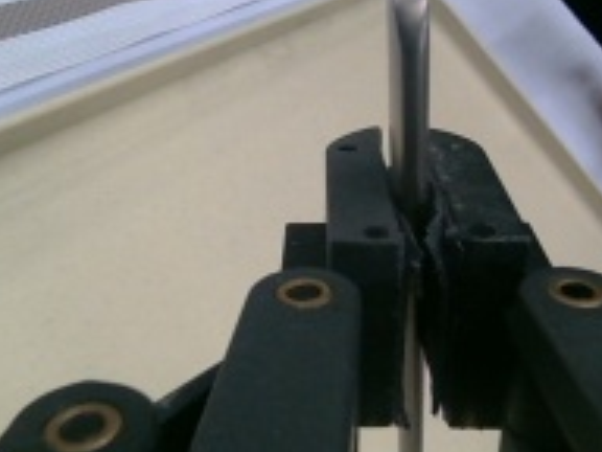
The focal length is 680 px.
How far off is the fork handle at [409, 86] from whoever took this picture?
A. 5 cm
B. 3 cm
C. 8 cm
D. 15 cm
C.
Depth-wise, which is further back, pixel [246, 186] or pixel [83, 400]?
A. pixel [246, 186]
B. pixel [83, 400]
A.
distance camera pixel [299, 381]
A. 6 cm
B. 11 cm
A.
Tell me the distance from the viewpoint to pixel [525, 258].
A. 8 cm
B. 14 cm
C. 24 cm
A.
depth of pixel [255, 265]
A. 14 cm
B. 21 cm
B.
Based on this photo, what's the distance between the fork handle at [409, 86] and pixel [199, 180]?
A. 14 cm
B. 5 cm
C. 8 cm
A.
